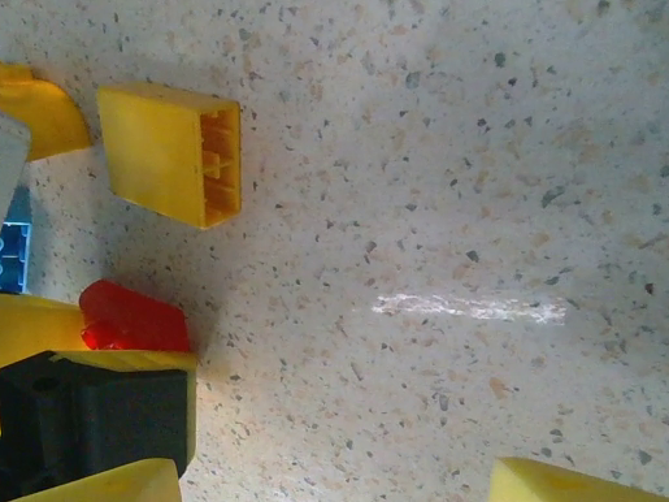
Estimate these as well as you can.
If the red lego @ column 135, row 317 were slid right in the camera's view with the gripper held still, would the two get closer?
yes

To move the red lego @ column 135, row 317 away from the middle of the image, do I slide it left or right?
left

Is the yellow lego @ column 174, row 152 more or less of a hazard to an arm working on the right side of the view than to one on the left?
less

